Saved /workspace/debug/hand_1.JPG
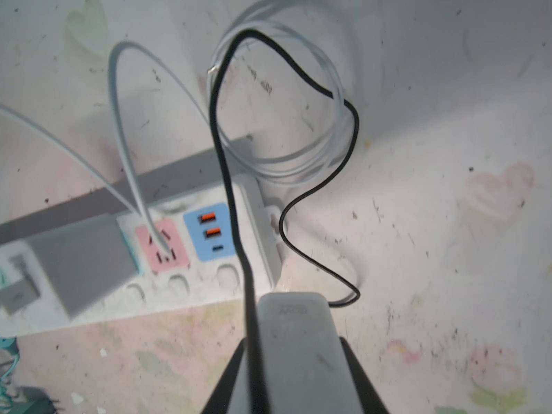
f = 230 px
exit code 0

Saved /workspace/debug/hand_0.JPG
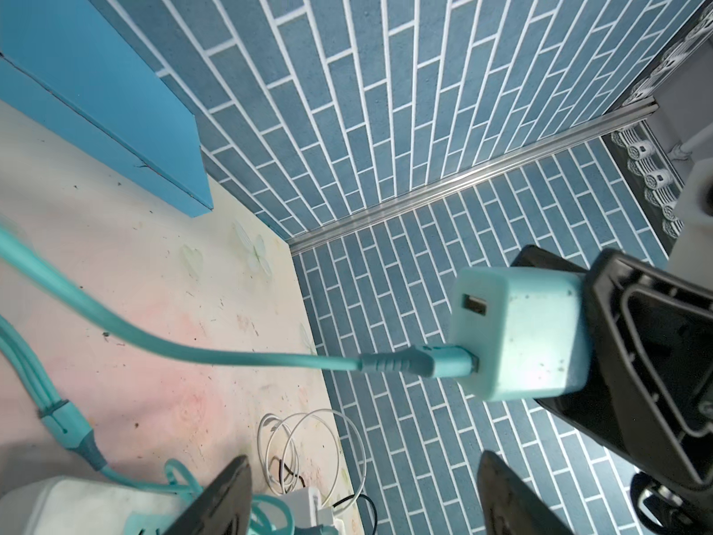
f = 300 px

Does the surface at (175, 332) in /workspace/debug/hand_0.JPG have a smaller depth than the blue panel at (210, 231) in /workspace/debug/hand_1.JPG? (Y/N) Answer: N
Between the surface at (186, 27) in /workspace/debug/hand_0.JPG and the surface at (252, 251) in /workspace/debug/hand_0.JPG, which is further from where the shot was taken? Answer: The surface at (252, 251) in /workspace/debug/hand_0.JPG
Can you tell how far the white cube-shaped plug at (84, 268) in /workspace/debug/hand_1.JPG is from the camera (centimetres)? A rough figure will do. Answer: 15 cm
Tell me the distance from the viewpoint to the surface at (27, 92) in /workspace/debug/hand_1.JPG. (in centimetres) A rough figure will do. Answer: 20 cm
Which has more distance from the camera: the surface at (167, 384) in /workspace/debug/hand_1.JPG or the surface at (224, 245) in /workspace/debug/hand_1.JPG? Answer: The surface at (167, 384) in /workspace/debug/hand_1.JPG
